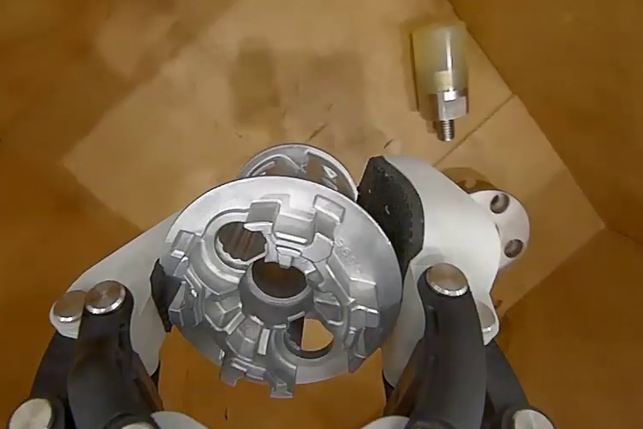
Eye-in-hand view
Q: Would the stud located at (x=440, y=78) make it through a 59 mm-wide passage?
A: yes
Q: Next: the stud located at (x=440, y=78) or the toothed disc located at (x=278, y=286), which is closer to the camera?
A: the toothed disc
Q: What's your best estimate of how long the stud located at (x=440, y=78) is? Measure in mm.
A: about 63 mm
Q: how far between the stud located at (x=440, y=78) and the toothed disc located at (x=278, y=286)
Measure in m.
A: about 0.149 m
